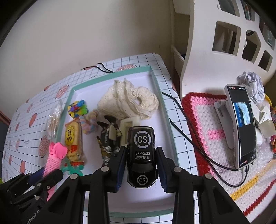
Input: Find the distance between the crocheted mat at (207,120) and the black toy car at (141,153). Reply in plain English.
Output: Straight-line distance, the crocheted mat at (207,120) to the black toy car at (141,153): 6.7in.
Input: Which has the larger depth value, the black toy car at (141,153) or the crocheted mat at (207,120)? Answer in a sentence.
Output: Of the black toy car at (141,153) and the crocheted mat at (207,120), the one farther from the camera is the crocheted mat.
Input: What width must the gripper clear to close on the black toy car at (141,153)? Answer in a sentence.
Output: Edge to edge, the black toy car at (141,153) spans 1.1in.
Input: distance from camera to the stand at (225,124)? Answer in a sentence.
Output: Seen from the camera, the stand at (225,124) lies at a depth of 7.0in.
